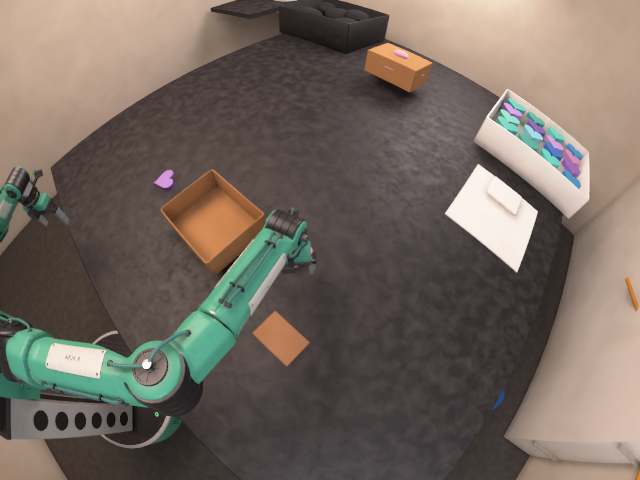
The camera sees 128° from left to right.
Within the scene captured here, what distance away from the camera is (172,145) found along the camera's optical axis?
1.062 metres

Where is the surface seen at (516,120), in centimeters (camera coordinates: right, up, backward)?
(98.8, 60.1, -111.2)

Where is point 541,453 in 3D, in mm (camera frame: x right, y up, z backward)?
(1240, -1196, -927)

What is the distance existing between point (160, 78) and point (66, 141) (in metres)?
1.016

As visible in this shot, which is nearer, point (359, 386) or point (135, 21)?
point (359, 386)

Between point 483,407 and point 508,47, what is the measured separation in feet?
7.072

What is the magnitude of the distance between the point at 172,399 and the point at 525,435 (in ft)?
5.473

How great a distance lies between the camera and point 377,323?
75.9 cm

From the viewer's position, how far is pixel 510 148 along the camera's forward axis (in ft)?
3.440

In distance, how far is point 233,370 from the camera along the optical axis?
674mm

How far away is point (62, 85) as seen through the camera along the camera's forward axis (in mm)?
1310

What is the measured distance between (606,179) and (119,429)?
10.809 feet

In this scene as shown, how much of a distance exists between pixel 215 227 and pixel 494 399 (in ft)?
3.357

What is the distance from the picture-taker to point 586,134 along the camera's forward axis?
4.321 feet

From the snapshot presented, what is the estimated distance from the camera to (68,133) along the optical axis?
5.253 feet

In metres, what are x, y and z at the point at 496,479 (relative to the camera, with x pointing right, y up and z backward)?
(1.015, -1.378, -1.001)

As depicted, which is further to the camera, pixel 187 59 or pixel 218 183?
pixel 187 59

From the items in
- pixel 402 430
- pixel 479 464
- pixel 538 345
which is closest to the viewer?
pixel 402 430

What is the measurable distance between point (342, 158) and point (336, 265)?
44.2cm

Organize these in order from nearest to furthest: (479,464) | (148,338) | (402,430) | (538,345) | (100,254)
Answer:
(402,430) → (148,338) → (100,254) → (479,464) → (538,345)

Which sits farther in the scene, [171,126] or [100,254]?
[171,126]

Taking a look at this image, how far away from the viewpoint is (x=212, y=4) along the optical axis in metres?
1.844

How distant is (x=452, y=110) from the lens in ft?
4.259
